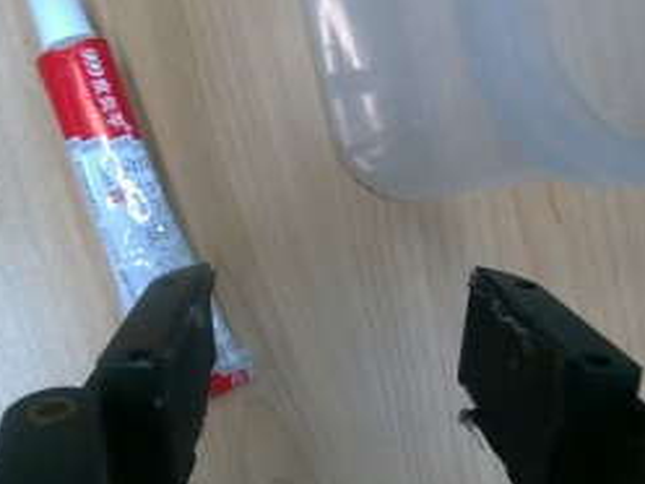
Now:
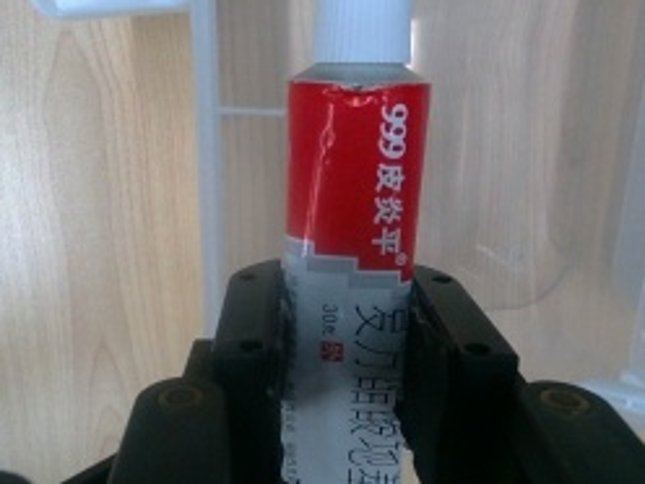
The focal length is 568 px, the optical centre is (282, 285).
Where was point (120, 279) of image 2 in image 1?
[230, 167]
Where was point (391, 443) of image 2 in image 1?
moved
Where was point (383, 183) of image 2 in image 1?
moved
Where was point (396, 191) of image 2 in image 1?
moved
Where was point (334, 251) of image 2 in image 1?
moved
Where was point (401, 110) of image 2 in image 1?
moved
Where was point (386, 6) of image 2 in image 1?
moved
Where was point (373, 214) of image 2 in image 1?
moved
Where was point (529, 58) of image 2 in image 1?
out of view
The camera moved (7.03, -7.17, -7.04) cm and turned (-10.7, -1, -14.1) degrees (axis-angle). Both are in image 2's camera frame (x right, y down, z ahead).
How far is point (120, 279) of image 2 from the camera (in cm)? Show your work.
Match in image 1: (230, 167)
Lens distortion: small
Without the rotation = (230, 167) rotated by (10.7, 1, 14.1) degrees = (283, 43)
Disparity in y = 43 - 279 = -236 px
Pixels from centre = 43 - 285 = -242 px
Depth = (focal length * move down - pixels from centre * move ahead) / disparity = (568 * (-7.17) - (-242) * (-7.04)) / (-236) = (-4072.56 - 1703.68) / (-236) = -5776.24 / (-236) = 24.5 cm
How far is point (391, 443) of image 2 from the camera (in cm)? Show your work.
Match in image 1: it moved, so can't triangulate
Depth by eye ≈ 9.4 cm
